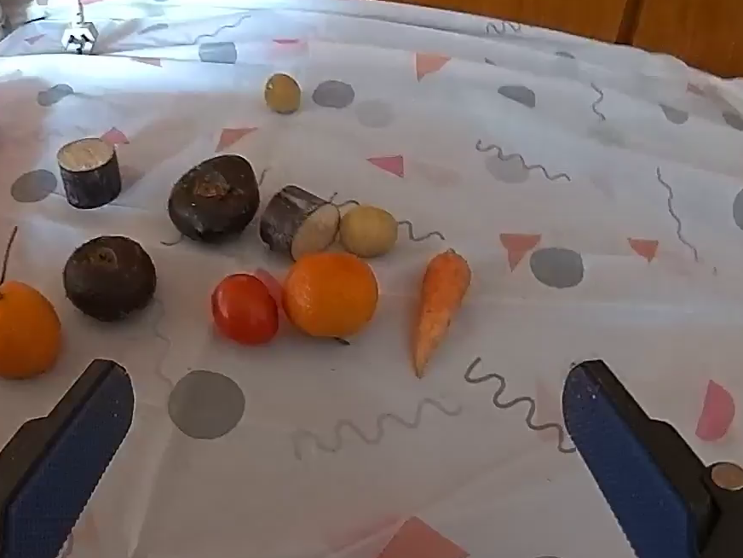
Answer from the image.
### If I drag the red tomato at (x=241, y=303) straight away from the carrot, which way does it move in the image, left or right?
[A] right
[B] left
[B]

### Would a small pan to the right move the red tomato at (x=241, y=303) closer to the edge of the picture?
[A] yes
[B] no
[A]

